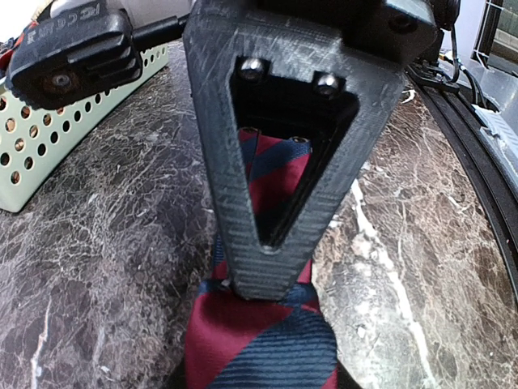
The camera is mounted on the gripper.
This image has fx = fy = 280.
- How far should the hand move laterally to line up with the navy-and-red fabric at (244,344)?
- 0.004 meters to the left
